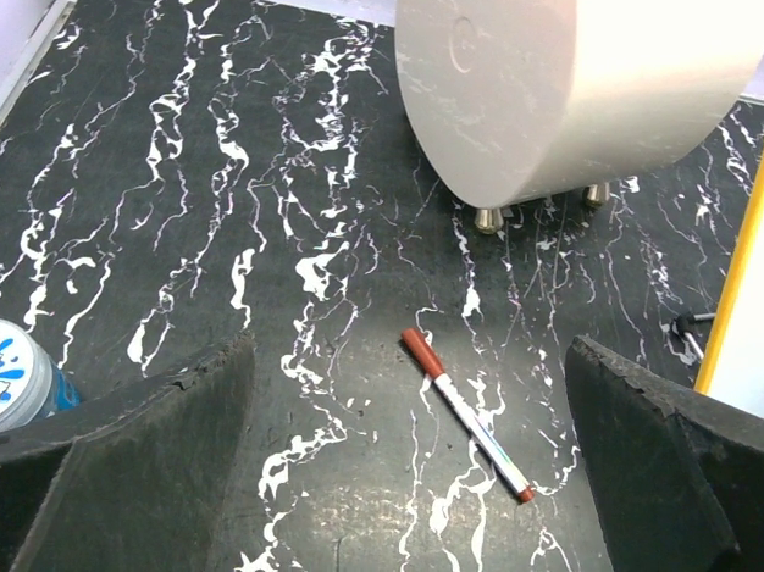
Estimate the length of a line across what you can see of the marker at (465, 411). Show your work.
Physical size ≈ 14.1 cm
Opposite edges: (406, 329), (529, 499)
Apparent size = √((529 − 406)² + (499 − 329)²) = 210 px
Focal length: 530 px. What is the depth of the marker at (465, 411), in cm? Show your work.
Distance = focal length × physical size / apparent size = 530 × 14.1 / 210 = 35.6 cm
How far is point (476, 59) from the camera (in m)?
0.369
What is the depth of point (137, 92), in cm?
46.3
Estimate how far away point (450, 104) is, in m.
0.415
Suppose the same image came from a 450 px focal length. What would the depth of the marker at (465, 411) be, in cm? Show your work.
Distance = focal length × physical size / apparent size = 450 × 14.1 / 210 = 30.2 cm
